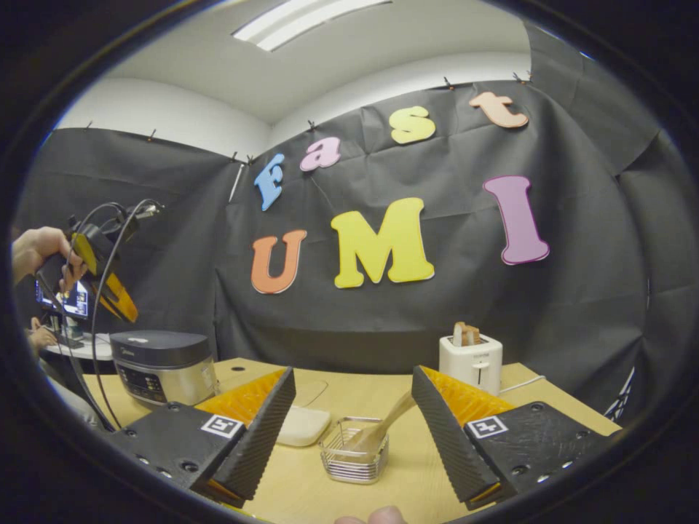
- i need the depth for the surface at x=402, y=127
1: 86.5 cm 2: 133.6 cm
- 1
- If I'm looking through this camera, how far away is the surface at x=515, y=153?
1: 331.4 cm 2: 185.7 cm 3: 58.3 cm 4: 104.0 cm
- 3
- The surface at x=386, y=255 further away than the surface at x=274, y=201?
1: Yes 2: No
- 2
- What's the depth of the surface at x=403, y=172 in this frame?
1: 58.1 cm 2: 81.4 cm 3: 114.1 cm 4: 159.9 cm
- 2
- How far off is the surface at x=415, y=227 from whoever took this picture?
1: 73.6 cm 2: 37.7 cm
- 1
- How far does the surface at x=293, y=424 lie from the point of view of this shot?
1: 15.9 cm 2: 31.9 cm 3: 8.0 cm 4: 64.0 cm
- 2
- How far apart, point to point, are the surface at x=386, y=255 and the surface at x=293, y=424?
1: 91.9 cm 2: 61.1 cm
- 2
